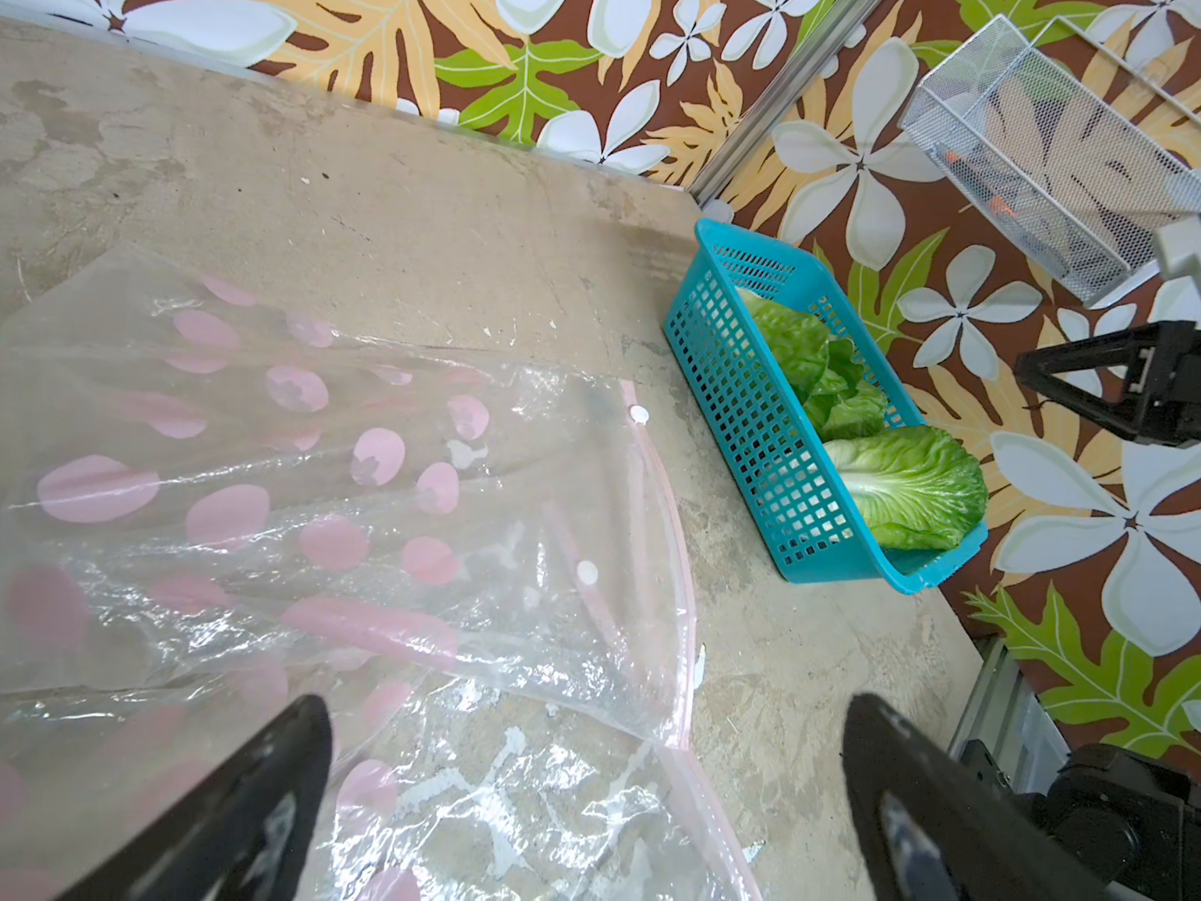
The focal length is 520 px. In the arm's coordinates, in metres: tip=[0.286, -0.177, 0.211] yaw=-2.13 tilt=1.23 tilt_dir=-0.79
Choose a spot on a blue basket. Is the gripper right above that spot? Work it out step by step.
Blue basket: pixel (813, 528)
Going straight down, the gripper lands at: (342, 820)
Gap right in the picture ≈ 0.304 m
Gap up in the picture ≈ 0.194 m
Picture right, in the arm's axes = (cos(yaw), sin(yaw)) = (cos(-2.13), sin(-2.13)) = (-0.531, -0.848)
Picture up, in the arm's axes = (-sin(yaw), cos(yaw)) = (0.848, -0.531)
Move = gap right · picture right + gap up · picture up = 0.304 · (-0.531, -0.848) + 0.194 · (0.848, -0.531) = (0.003, -0.361) m
Target = tip + move = (0.286, -0.177) + (0.003, -0.361) = (0.289, -0.538) m
Length of the move = √(0.003² + (-0.361)²) = 0.361 m
Lined up (within 0.02 m)? 0.361 ≥ 0.02, so no
